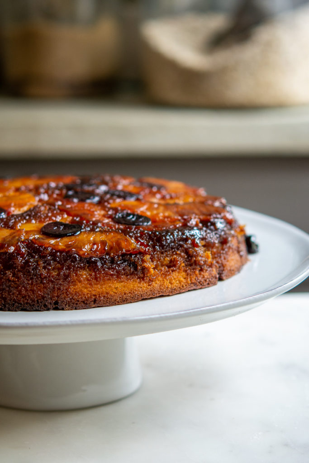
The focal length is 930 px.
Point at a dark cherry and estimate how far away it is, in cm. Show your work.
Location: (60, 229)
Edge pixels: (40, 229), (81, 229)
Apparent size = 81 − 40 = 41 px
Real size ≈ 2.3 cm
Depth = focal length × real size ÷ apparent size = 930 × 2.3 ÷ 41 = 52.2 cm
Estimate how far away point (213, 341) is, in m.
0.634
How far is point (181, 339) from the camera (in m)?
0.637
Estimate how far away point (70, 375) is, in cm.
53.9
